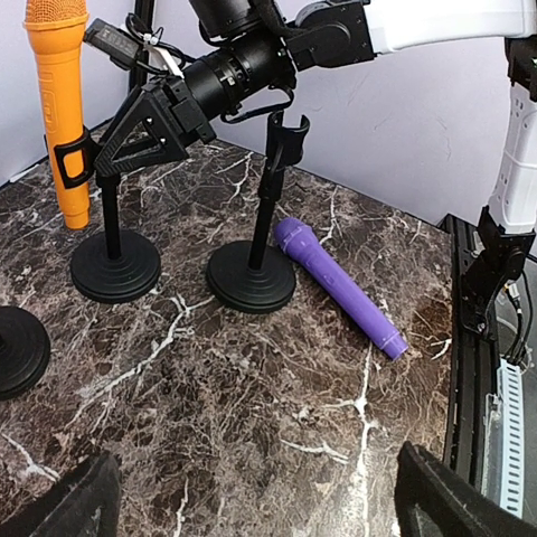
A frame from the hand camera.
Question: Horizontally, relative to the stand at 250,274, is the orange mic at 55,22 left or right in the picture?
[a] left [b] right
Answer: a

Question: Would the purple microphone remain out of reach after the fingertips travel 0.94 m straight toward it?
[a] Yes [b] No
Answer: b

Question: Is the stand at 250,274 farther from or closer to the camera than the orange mic? State which.
[a] farther [b] closer
Answer: a

Question: quick one: in the image, would the stand at 250,274 go down or up to get to the orange mic?
[a] up [b] down
Answer: a

